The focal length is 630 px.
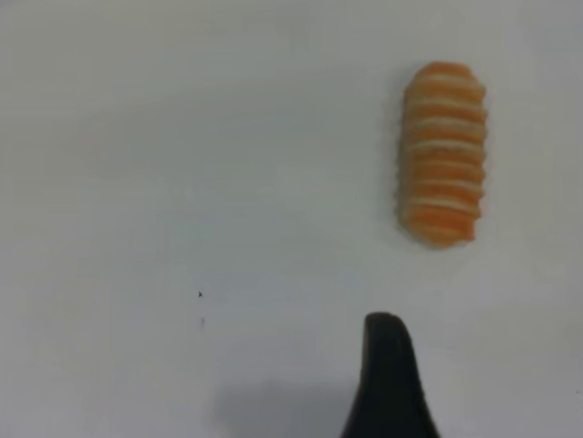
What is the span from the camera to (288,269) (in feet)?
1.61

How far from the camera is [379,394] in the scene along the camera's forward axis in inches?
3.81

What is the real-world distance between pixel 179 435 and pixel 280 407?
76 millimetres

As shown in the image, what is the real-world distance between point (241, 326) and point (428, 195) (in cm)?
17.1

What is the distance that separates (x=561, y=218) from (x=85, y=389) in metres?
0.38

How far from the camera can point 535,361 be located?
46.1 cm

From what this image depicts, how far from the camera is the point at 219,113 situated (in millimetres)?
531

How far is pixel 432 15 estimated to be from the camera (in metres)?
0.55

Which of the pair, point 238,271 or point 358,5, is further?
point 358,5

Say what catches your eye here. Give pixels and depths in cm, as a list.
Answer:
- striped golden-orange long bread (443, 152): 46.9 cm

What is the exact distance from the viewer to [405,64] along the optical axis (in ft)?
1.75

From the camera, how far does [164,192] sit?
0.51 metres

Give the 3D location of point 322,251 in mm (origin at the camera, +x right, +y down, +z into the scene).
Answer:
(25, 25, 493)

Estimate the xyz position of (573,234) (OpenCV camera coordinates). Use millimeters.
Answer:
(215, 12, 486)

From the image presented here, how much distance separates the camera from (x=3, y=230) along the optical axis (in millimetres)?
511

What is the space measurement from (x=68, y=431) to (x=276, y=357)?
0.529 feet

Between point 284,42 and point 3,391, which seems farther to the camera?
point 284,42
